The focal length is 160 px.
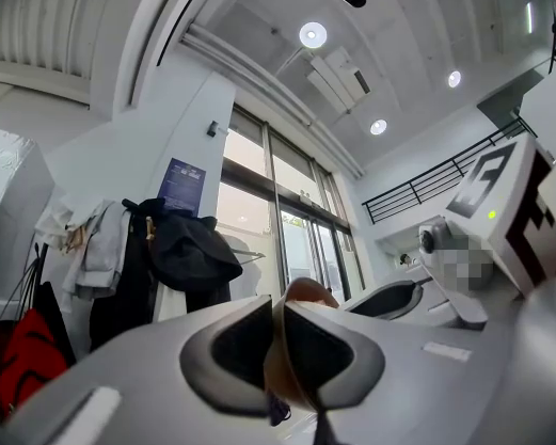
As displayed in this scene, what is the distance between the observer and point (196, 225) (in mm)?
691

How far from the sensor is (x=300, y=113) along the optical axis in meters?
3.355

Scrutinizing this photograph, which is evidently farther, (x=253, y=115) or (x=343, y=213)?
(x=343, y=213)

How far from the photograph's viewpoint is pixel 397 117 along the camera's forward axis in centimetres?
411.1

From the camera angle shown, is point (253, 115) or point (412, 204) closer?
point (253, 115)

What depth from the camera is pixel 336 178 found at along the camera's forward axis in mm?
4920

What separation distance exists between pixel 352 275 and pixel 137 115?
13.961ft

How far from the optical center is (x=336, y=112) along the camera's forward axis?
12.775ft

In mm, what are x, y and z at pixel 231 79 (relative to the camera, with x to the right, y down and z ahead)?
(-880, -2731, 2378)

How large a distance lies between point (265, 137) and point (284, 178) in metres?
1.021

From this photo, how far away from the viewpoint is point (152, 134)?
3.323ft

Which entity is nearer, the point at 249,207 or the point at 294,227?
the point at 249,207

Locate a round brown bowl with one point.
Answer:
(303,293)

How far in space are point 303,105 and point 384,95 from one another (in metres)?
2.853

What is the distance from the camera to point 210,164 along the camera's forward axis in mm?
1334

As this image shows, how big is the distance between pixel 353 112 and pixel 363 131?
835mm

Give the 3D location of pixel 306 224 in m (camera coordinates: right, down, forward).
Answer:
(0.506, 0.038, 2.800)

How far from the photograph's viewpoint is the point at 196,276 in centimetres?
51.9
